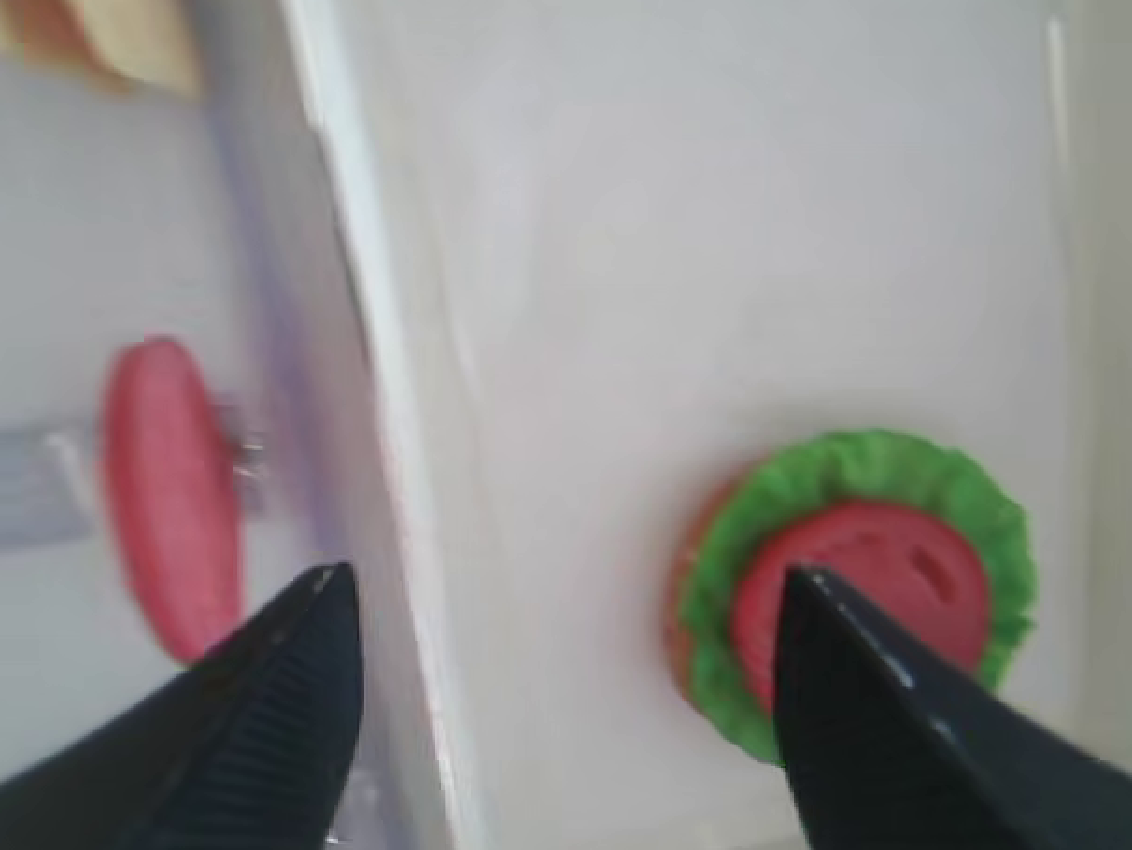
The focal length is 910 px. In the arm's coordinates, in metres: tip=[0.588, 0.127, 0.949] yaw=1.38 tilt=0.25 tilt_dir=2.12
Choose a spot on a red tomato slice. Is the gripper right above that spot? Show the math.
Red tomato slice: at (891, 552)
Where the gripper would land: (462, 376)
Offset right in the image: about 0.129 m
Offset up in the image: about -0.056 m
Image right, in the arm's axes = (cos(yaw), sin(yaw)) = (cos(1.38), sin(1.38)) = (0.190, 0.982)
Image up, in the arm's axes = (-sin(yaw), cos(yaw)) = (-0.982, 0.190)
Move = offset right * image right + offset up * image up = 0.129 * (0.190, 0.982) + (-0.056) * (-0.982, 0.190) = (0.080, 0.116) m
Target = tip + move = (0.588, 0.127) + (0.080, 0.116) = (0.668, 0.243) m
Length of the move = sqrt(0.080^2 + 0.116^2) = 0.141 m
Lined up (within 0.02 m)? 0.141 >= 0.02, so no
